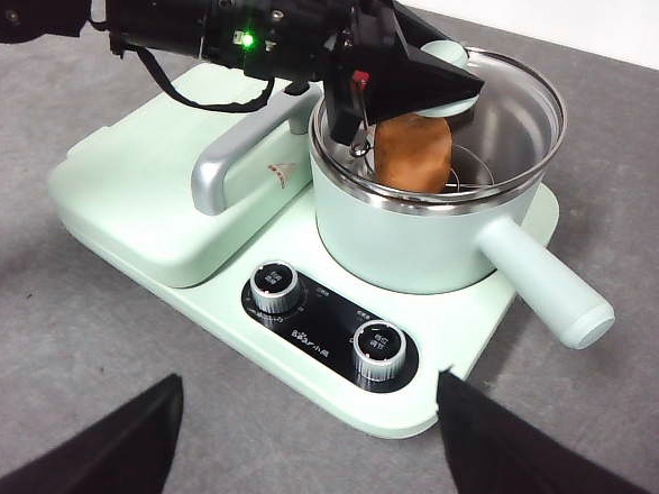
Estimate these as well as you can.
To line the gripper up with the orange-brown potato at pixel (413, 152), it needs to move 6.8 cm to the right.
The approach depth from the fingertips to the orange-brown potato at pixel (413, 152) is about 23.2 cm.
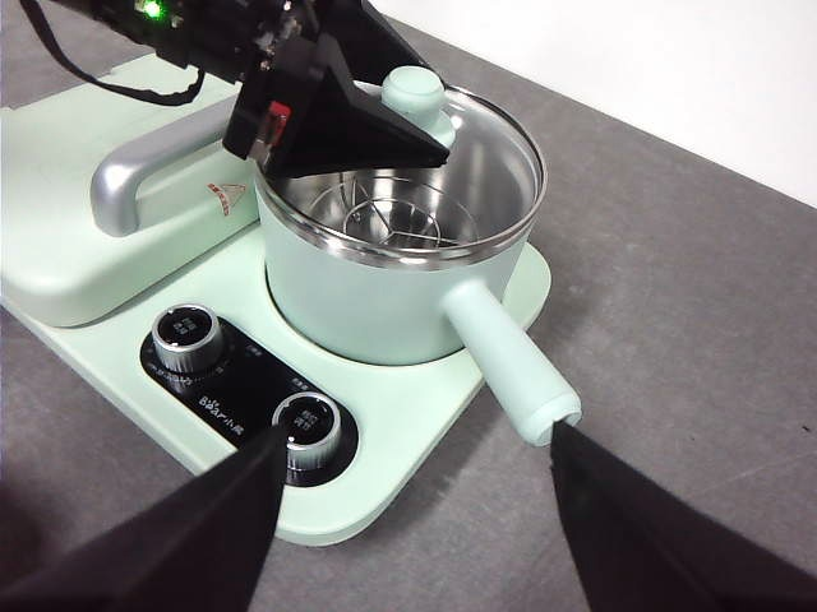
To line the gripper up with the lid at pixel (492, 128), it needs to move 4.2 cm to the right.
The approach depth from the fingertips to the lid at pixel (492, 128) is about 24.7 cm.
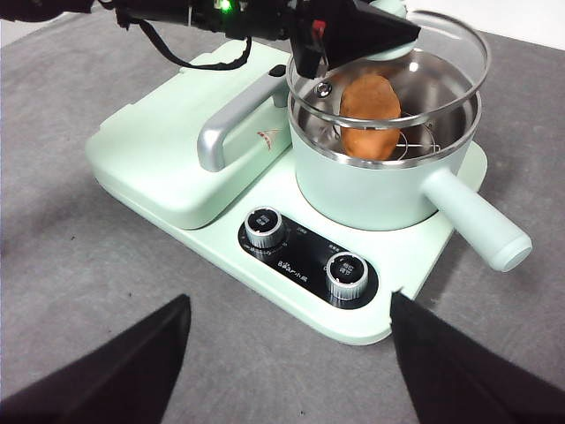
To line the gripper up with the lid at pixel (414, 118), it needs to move 9.1 cm to the right.
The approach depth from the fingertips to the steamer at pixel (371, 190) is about 19.7 cm.
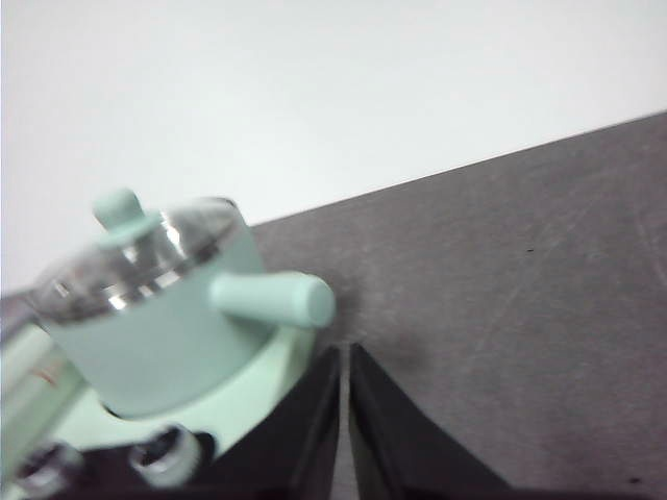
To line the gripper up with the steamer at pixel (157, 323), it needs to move 11.7 cm to the left.
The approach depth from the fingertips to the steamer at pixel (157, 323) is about 15.7 cm.
